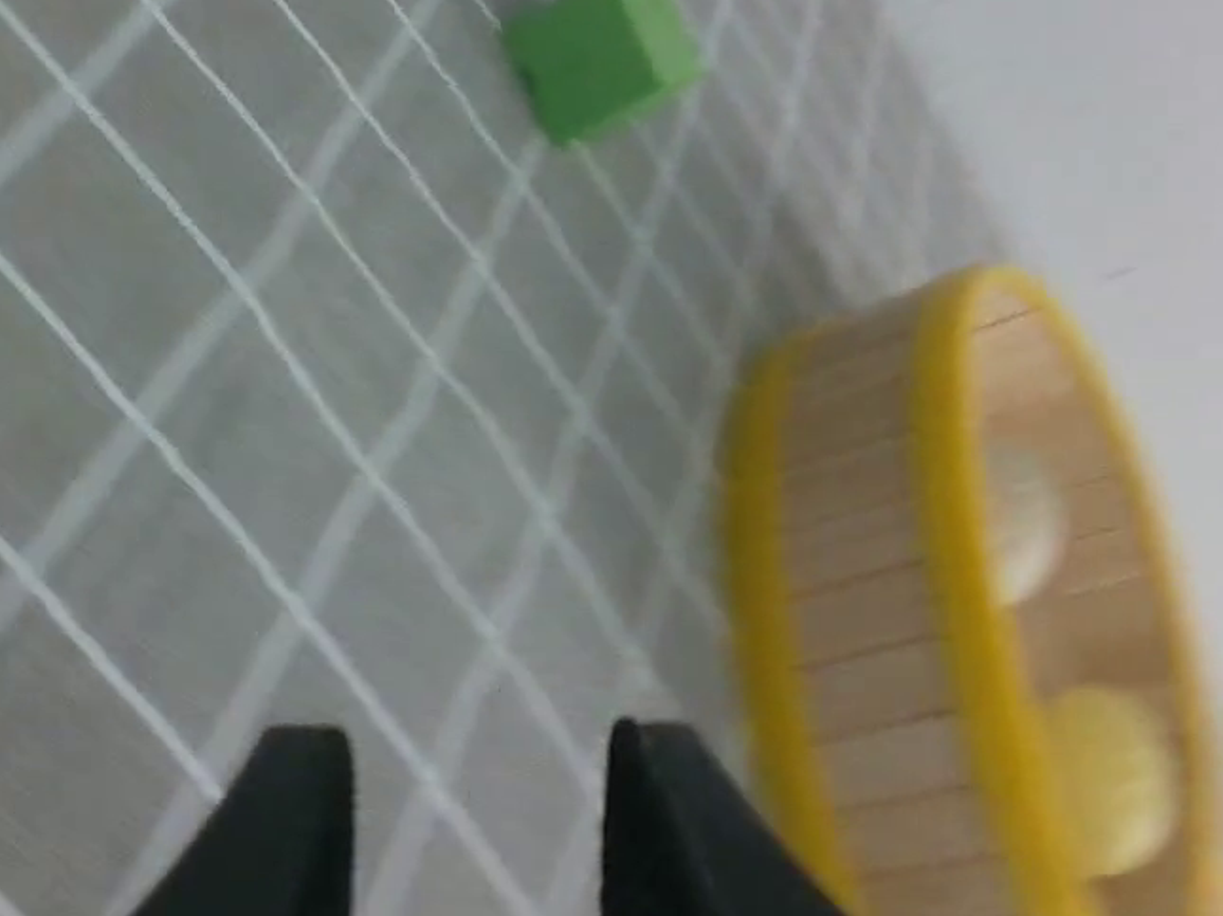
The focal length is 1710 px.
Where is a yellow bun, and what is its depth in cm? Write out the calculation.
Pixel: (1113, 755)
Endpoints: (1096, 686), (1140, 865)
Span in pixels = sqrt((1140 - 1096)**2 + (865 - 686)**2) = 184 px
Real span ~ 5.2 cm
Distance from the camera = focal length * real span / span in pixels = 1710 * 5.2 / 184 = 48.3 cm
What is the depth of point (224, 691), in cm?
27.2
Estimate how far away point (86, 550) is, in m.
0.256
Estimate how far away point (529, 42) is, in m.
0.429
